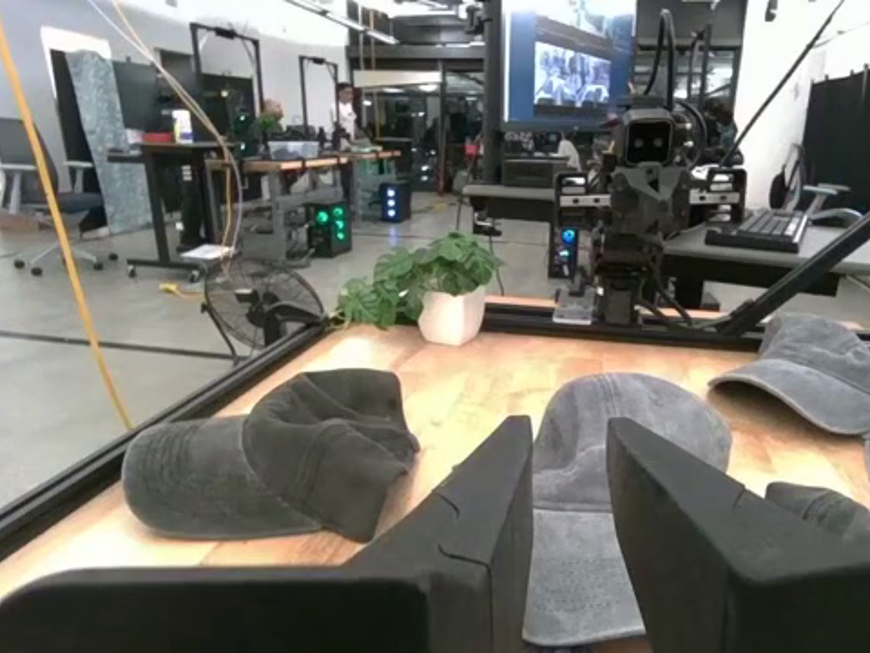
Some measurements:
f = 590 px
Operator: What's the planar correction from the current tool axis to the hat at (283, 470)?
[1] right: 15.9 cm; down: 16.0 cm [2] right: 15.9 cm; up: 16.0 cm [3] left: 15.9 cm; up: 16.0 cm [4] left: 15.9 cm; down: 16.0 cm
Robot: [4]
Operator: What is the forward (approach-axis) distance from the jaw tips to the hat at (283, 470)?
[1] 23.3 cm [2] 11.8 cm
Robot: [1]
